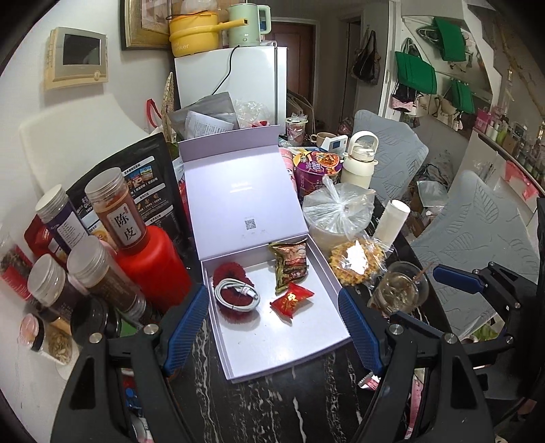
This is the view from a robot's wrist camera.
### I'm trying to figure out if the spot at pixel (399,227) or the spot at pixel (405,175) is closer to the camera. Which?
spot at pixel (399,227)

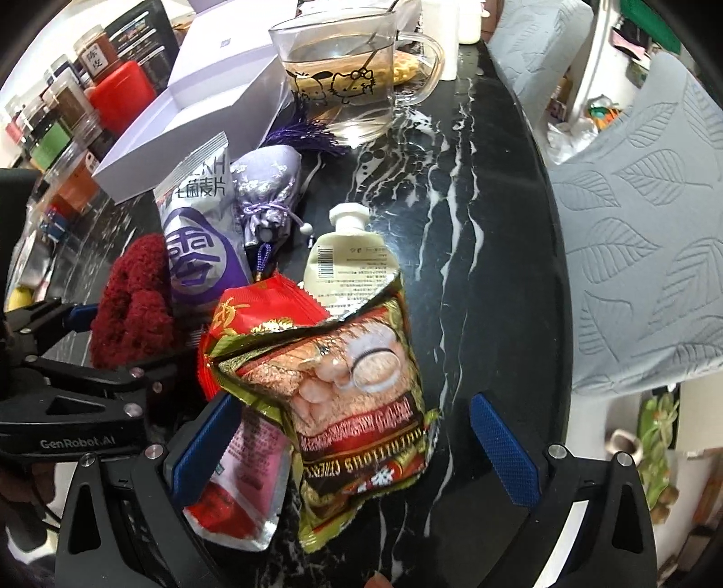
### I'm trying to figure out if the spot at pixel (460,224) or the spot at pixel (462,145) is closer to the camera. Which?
spot at pixel (460,224)

